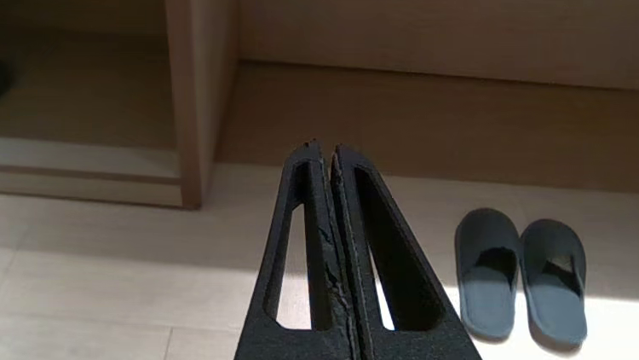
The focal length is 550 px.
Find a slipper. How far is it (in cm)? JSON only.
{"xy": [489, 244], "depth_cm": 91.3}
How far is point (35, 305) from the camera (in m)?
0.855
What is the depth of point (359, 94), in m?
1.312
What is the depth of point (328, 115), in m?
1.250
